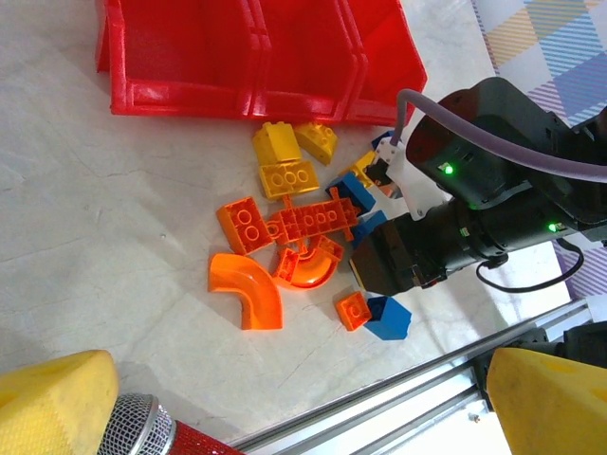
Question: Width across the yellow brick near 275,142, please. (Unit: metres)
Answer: My estimate is 0.044 m.

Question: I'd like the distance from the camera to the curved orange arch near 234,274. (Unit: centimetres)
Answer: Close to 32.4 cm.

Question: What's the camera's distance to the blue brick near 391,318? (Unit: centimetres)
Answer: It's 38.8 cm away.

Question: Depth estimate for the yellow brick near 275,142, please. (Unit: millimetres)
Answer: Roughly 365 mm.

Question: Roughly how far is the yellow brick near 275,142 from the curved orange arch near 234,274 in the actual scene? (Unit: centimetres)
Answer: Somewhere around 13.5 cm.

